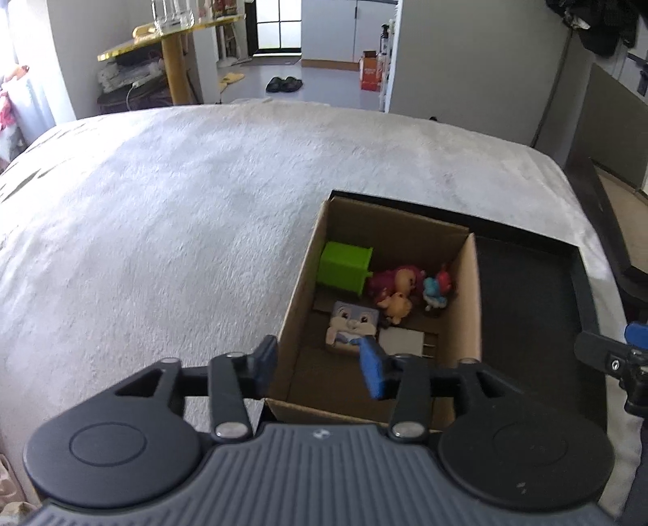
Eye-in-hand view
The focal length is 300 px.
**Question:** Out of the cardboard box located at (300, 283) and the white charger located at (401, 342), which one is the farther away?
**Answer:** the white charger

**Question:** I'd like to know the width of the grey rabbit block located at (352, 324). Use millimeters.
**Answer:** 40 mm

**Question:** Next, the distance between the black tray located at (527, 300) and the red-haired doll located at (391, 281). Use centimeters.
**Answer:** 19.5 cm

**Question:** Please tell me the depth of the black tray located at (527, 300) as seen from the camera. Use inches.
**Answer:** 12.3 in

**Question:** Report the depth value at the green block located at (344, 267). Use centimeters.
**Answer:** 27.6 cm

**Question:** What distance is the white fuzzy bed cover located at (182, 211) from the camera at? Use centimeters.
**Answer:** 40.7 cm

